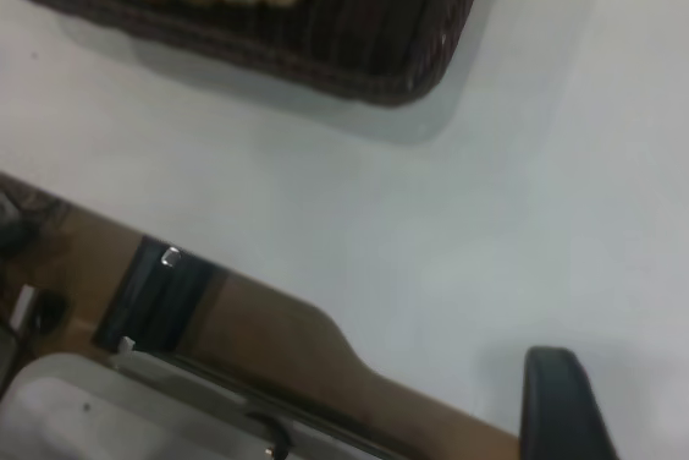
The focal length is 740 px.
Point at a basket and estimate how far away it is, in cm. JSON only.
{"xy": [373, 32], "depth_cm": 52.1}
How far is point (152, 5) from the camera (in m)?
0.545
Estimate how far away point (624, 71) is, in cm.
50.4
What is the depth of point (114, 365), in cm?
91.1
